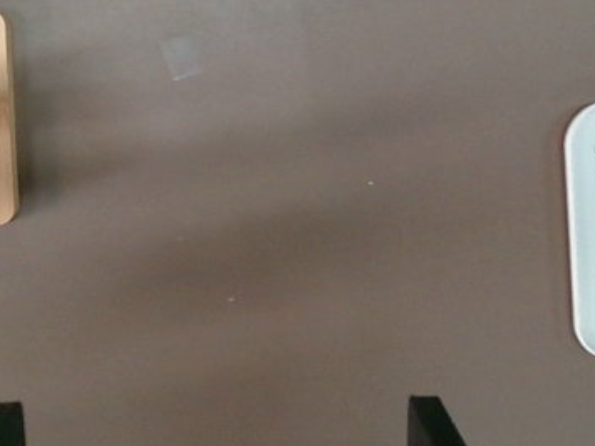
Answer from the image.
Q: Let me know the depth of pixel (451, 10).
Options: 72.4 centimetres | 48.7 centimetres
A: 48.7 centimetres
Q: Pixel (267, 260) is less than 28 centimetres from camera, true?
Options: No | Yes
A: No
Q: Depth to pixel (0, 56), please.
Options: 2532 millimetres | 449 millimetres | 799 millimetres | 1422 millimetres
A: 449 millimetres
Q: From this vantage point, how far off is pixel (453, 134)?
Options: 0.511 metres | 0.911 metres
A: 0.511 metres
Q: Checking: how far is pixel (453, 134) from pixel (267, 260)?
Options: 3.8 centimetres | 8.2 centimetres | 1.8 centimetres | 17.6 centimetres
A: 17.6 centimetres
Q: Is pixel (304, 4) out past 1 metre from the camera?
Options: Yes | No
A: No
